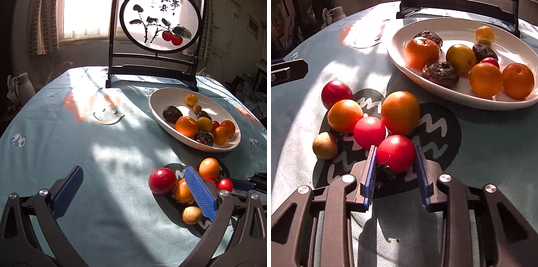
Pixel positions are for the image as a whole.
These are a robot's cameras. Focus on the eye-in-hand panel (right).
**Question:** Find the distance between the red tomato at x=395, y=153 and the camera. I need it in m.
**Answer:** Approximately 0.106 metres.

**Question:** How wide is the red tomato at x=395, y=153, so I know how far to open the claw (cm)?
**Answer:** Approximately 2.9 centimetres.

